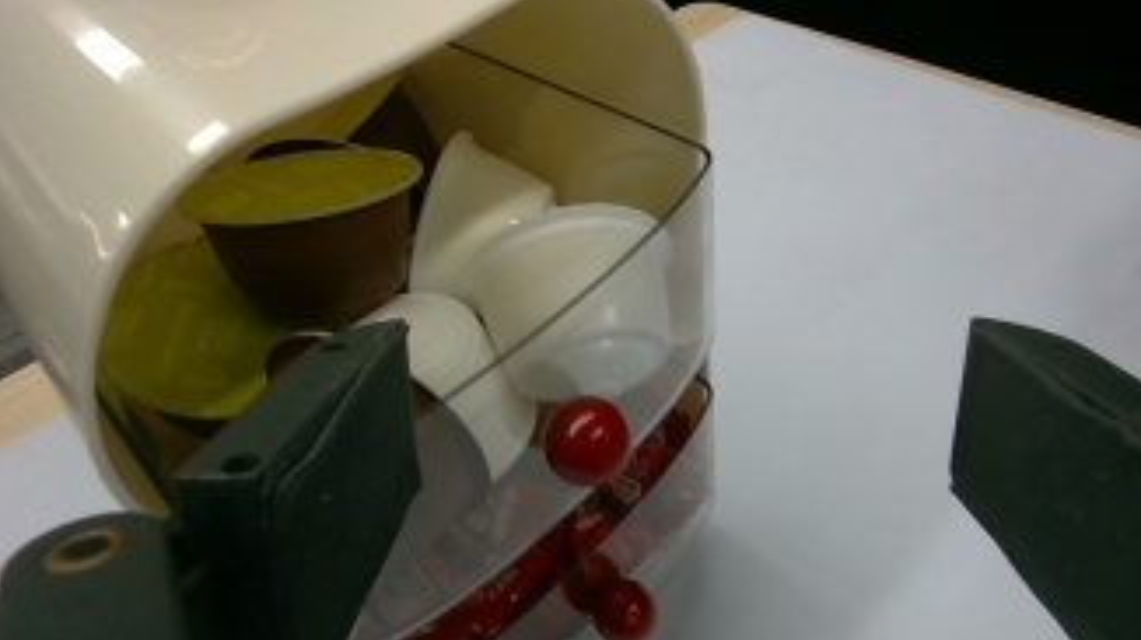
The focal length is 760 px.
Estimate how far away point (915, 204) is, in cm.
40.4
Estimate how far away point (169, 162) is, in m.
0.097
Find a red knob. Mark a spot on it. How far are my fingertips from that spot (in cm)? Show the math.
Where the fingertips would meet: pixel (691, 358), depth: about 11.4 cm
Red knob: pixel (586, 435), depth: about 14.4 cm
Forward = object depth - fingertip depth = 14.4 - 11.4 = 3.0 cm
Right of the fingertips: about -1.7 cm
Down from the fingertips: about 1.7 cm
Straight-line distance = sqrt(forward^2 + right^2 + down^2) = sqrt(3.0^2 + (-1.7)^2 + 1.7^2) = 3.8 cm
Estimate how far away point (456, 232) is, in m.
0.180
